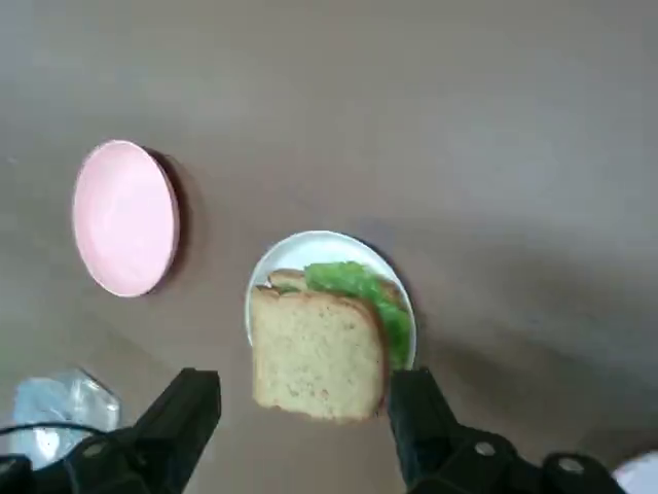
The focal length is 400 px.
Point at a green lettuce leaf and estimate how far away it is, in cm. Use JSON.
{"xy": [348, 278], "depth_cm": 35.9}
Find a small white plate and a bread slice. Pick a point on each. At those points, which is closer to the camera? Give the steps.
Small white plate: at (302, 249), depth ≈ 40.1 cm
Bread slice: at (319, 345), depth ≈ 33.9 cm
Comparison: 33.9 < 40.1
Closer to the camera: bread slice
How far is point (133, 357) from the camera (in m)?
0.56
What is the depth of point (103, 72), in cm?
54.0
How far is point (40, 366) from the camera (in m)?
0.68
